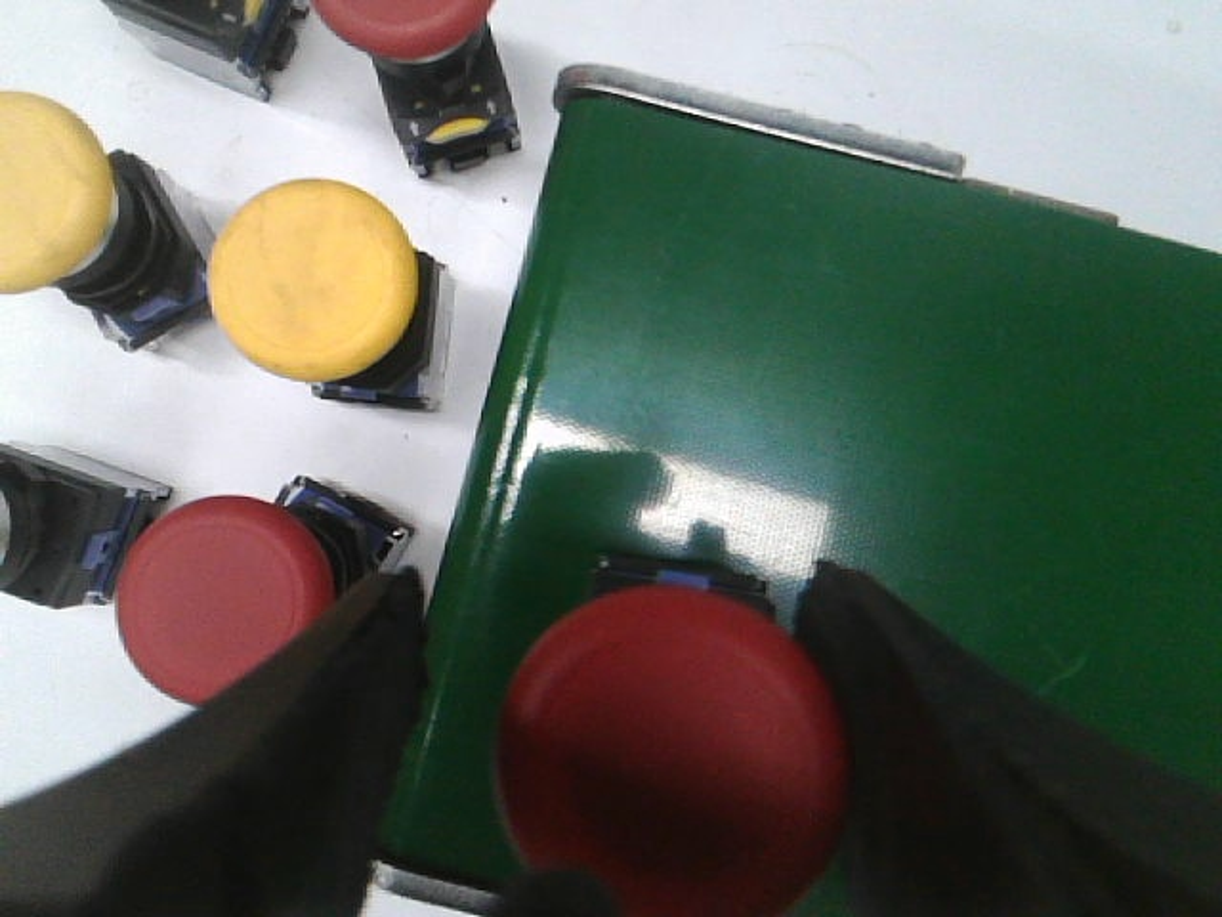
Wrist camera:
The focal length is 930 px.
> If a gradient fades the image to black at its top edge, which of the yellow button located at (312, 276) or the red round-capped button located at (226, 577) would be dimmed more?
the yellow button
> Suppose a haze effect is added that grows stronger toward the bottom of the picture; which of the yellow button located at (312, 276) or the red round-capped button located at (226, 577) looks hazier?
the red round-capped button
